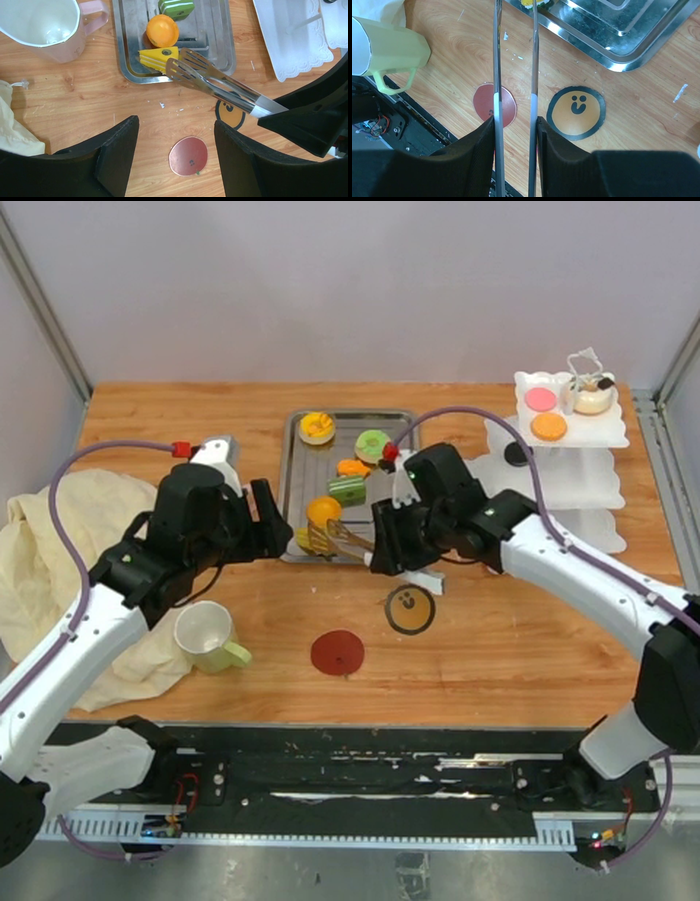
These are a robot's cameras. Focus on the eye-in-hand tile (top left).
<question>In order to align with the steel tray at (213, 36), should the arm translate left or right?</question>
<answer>right</answer>
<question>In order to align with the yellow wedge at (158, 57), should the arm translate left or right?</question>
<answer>left</answer>
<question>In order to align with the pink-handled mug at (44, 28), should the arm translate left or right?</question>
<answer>left</answer>
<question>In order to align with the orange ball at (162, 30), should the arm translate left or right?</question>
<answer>left</answer>
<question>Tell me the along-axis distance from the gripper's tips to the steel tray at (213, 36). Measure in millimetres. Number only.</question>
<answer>288</answer>
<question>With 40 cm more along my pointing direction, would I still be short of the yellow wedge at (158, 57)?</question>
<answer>no</answer>
